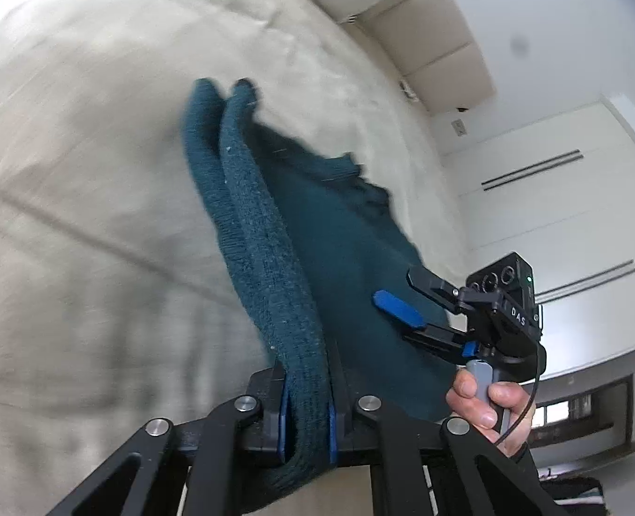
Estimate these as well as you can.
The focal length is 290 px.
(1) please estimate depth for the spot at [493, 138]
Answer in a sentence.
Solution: The spot at [493, 138] has a depth from the camera of 217.3 cm.
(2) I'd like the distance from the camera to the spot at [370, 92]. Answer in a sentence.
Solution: The spot at [370, 92] sits 64.9 cm from the camera.
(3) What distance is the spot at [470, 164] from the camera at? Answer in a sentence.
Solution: The estimated depth of the spot at [470, 164] from the camera is 226.7 cm.
